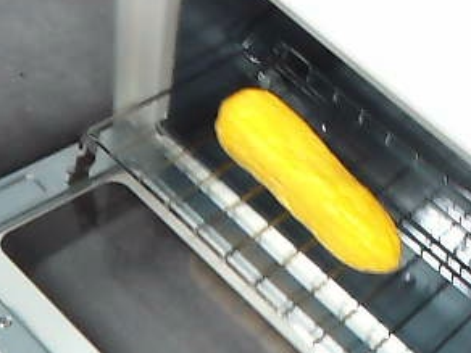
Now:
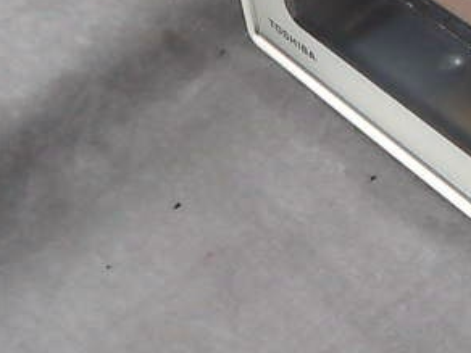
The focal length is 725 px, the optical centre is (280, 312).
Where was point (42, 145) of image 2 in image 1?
out of view
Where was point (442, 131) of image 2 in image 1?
[295, 242]
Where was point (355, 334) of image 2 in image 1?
out of view
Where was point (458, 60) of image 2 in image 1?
hidden
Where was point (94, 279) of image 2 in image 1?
out of view
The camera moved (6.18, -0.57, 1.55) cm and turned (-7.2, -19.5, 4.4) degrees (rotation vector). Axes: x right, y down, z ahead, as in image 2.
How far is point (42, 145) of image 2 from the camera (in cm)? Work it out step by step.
In image 1: out of view, so can't triangulate
Estimated depth ≈ 48.7 cm
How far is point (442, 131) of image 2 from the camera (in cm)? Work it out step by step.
In image 1: (295, 242)
Lens distortion: small
Without the rotation = (295, 242) rotated by (7.2, 19.5, -4.4) degrees = (547, 128)
Disparity in x = 547 - 442 = 105 px
Pixels from centre = 547 - 280 = 267 px
Depth = (focal length · move right - pixels from centre · move ahead) / disparity = (725 · 6.18 - 267 · 1.55) / 105 = (4480.5 - 413.85) / 105 = 4066.65 / 105 = 38.7 cm
